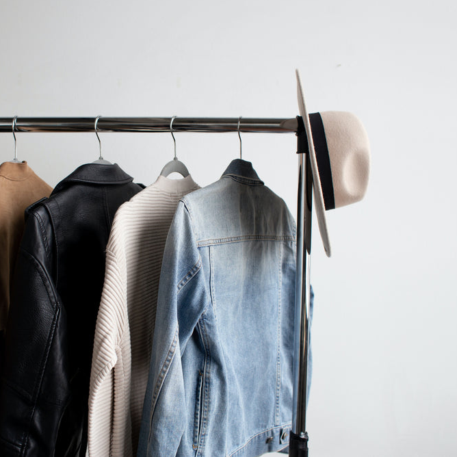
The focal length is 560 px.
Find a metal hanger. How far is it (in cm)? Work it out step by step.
Location: (174, 161)
Edges: (172, 117), (176, 172)
Size in the image = √((176 - 172)² + (172 - 117)²) = 55 px
Real size ≈ 12.3 cm
Depth = focal length · real size / size in the image = 560 · 12.3 / 55 = 125.2 cm
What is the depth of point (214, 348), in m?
1.112
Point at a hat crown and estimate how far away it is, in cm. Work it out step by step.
Location: (347, 156)
Edges: (341, 111), (352, 202)
Size in the image = √((352 - 341)² + (202 - 111)²) = 92 px
Real size ≈ 17.1 cm
Depth = focal length · real size / size in the image = 560 · 17.1 / 92 = 104.1 cm
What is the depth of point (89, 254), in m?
1.166
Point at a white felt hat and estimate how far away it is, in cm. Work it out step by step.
Location: (334, 159)
Edges: (296, 70), (330, 254)
Size in the image = √((330 - 296)² + (254 - 70)²) = 187 px
Real size ≈ 35.0 cm
Depth = focal length · real size / size in the image = 560 · 35.0 / 187 = 104.8 cm
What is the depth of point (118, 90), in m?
1.797
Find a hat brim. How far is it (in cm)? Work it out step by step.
Location: (315, 170)
Edges: (296, 70), (328, 256)
Size in the image = √((328 - 296)² + (256 - 70)²) = 189 px
Real size ≈ 34.3 cm
Depth = focal length · real size / size in the image = 560 · 34.3 / 189 = 101.6 cm
